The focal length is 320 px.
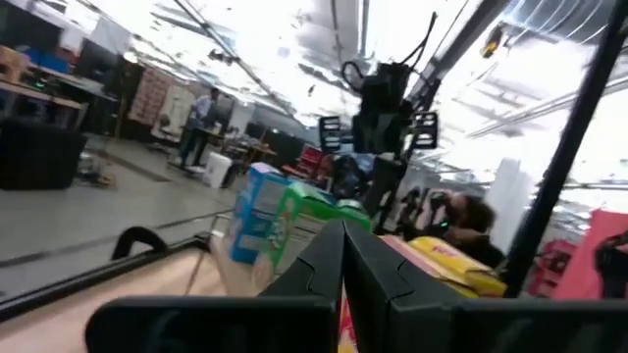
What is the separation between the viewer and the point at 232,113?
5.42m

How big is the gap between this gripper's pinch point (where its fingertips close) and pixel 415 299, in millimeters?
54

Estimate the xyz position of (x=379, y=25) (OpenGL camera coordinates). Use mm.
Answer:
(738, 1798, -3691)

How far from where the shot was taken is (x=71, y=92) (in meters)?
3.16

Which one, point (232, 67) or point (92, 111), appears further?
point (232, 67)

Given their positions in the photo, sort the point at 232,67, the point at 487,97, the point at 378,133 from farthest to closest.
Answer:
1. the point at 232,67
2. the point at 487,97
3. the point at 378,133

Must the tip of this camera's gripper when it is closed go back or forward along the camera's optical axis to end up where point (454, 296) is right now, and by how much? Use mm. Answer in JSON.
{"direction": "back", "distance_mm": 52}

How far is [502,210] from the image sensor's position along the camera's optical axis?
445.7 centimetres

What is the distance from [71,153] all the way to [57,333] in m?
3.09

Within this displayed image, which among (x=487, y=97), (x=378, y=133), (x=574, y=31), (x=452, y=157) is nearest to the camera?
(x=378, y=133)

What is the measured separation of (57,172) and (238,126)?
9.735ft

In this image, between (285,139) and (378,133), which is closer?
(378,133)

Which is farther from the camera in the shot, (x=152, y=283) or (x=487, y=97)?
(x=487, y=97)

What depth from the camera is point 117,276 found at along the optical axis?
1.749 feet

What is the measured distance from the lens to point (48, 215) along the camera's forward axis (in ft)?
7.74

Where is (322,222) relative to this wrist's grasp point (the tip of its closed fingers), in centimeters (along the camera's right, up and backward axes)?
(-0.4, -2.6, -21.9)

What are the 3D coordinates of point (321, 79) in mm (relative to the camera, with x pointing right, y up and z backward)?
(90, 1661, -5327)

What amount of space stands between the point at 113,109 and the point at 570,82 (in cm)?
496.4

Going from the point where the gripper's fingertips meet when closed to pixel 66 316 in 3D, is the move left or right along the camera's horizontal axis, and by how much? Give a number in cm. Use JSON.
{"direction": "left", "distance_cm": 33.6}

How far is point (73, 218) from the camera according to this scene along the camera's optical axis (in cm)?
247.4

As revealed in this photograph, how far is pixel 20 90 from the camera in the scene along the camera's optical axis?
2.50 metres

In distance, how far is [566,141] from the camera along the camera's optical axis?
641 millimetres

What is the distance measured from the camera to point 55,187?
279.9 cm

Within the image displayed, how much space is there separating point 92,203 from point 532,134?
17.169 ft

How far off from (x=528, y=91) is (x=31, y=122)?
16.108 ft

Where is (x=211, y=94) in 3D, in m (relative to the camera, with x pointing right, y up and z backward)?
(-1.772, 1.429, -5.372)

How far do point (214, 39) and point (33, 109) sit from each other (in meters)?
2.84
